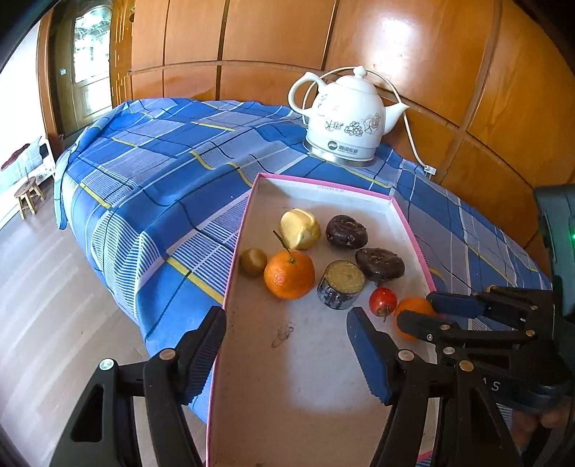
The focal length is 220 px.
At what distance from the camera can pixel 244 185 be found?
299 millimetres

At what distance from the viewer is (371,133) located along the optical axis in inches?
14.07

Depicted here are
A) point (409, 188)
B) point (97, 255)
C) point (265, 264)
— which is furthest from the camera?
point (409, 188)

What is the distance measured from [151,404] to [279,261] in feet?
0.446

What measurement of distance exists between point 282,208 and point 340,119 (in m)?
0.212

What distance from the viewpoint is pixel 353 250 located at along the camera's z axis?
23.5 cm

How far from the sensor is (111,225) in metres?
0.208

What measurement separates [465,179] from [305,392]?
0.603 metres

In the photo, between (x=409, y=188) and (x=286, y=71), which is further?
(x=286, y=71)

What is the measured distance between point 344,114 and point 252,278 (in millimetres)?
318

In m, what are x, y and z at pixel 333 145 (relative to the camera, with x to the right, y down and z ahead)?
(0.085, -0.162, 0.384)

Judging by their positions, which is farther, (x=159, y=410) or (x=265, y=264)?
(x=265, y=264)

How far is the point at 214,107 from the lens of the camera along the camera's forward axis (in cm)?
59.9

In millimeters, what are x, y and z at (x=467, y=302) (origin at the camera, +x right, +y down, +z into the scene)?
(146, 52, 130)

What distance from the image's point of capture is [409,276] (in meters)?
0.218

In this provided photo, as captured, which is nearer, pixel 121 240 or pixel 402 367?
pixel 402 367

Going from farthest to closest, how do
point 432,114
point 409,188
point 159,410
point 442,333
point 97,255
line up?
1. point 432,114
2. point 409,188
3. point 97,255
4. point 442,333
5. point 159,410

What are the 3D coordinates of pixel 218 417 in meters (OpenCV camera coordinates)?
(-0.044, 0.116, 0.101)

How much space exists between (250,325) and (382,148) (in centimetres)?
53.4

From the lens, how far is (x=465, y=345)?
8.6cm

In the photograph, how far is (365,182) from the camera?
1.185 feet

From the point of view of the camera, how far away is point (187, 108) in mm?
571

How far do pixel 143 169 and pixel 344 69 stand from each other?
517mm
